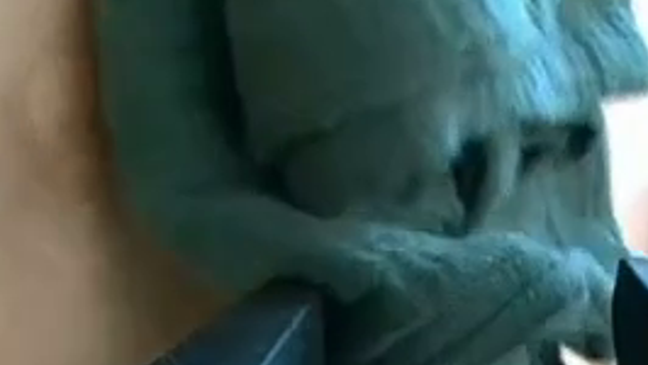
[request] is the spot at pixel 137,302 closer than 90 mm to the camera
[reply] Nope.
[request] What distance is the spot at pixel 113,144 from the camera at, in mm?
[reply] Roughly 119 mm.
[request] how far between the spot at pixel 198,132 and the spot at pixel 417,69
[mm]
[reply] Roughly 34 mm.
[request] Would you say the spot at pixel 15,142 lies more than 190 mm from where the camera is?
[reply] Nope.
[request] Estimate the distance that separates the spot at pixel 74,23 and the spot at pixel 337,49. [mm]
[reply] Roughly 39 mm.
